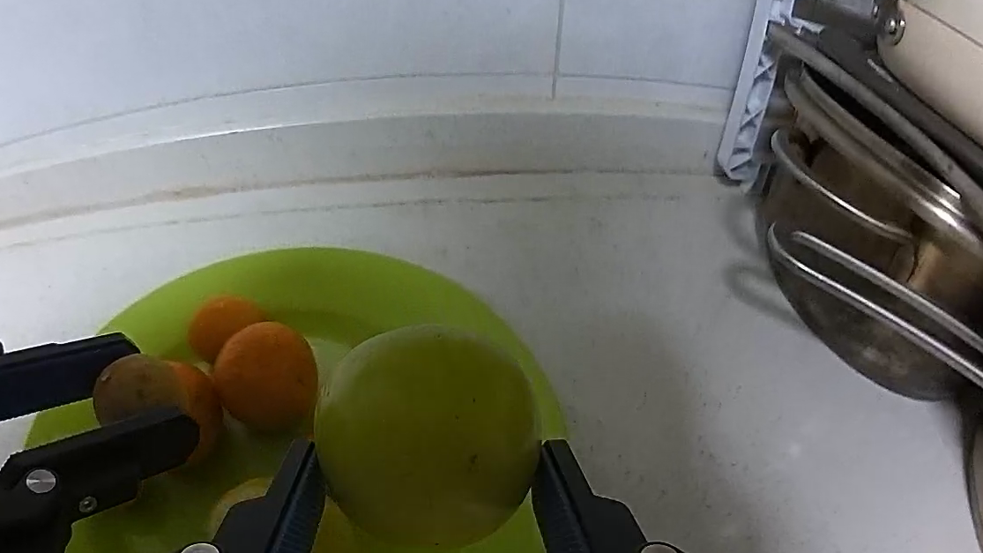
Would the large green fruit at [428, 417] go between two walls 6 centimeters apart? Yes
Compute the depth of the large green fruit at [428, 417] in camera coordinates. 98 millimeters
